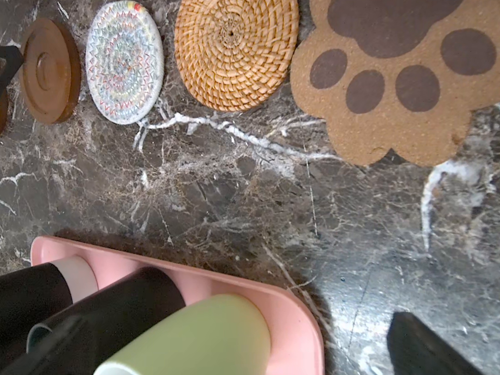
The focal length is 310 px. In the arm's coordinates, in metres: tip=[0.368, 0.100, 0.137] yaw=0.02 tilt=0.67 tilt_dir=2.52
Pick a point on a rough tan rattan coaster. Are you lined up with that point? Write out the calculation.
Rough tan rattan coaster: pixel (237, 26)
Going straight down, the gripper lands at: (341, 221)
Gap right in the picture ≈ -0.074 m
Gap up in the picture ≈ 0.123 m
Picture right, in the arm's axes = (cos(yaw), sin(yaw)) = (cos(0.02), sin(0.02)) = (1.000, 0.020)
Picture up, in the arm's axes = (-sin(yaw), cos(yaw)) = (-0.020, 1.000)
Move = gap right × picture right + gap up × picture up = -0.074 × (1.000, 0.020) + 0.123 × (-0.020, 1.000) = (-0.076, 0.122) m
New position = tip + move = (0.368, 0.100) + (-0.076, 0.122) = (0.292, 0.222) m
Distance to move = √((-0.076)² + 0.122²) = 0.144 m
Lined up (within 0.02 m)? 0.144 ≥ 0.02, so no
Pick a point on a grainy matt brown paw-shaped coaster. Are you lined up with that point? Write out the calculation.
Grainy matt brown paw-shaped coaster: pixel (411, 39)
Going straight down, the gripper lands at: (341, 221)
Gap right in the picture ≈ 0.037 m
Gap up in the picture ≈ 0.101 m
Picture right, in the arm's axes = (cos(yaw), sin(yaw)) = (cos(0.02), sin(0.02)) = (1.000, 0.020)
Picture up, in the arm's axes = (-sin(yaw), cos(yaw)) = (-0.020, 1.000)
Move = gap right × picture right + gap up × picture up = 0.037 × (1.000, 0.020) + 0.101 × (-0.020, 1.000) = (0.035, 0.102) m
New position = tip + move = (0.368, 0.100) + (0.035, 0.102) = (0.403, 0.202) m
Distance to move = √(0.035² + 0.102²) = 0.108 m
Lined up (within 0.02 m)? 0.108 ≥ 0.02, so no
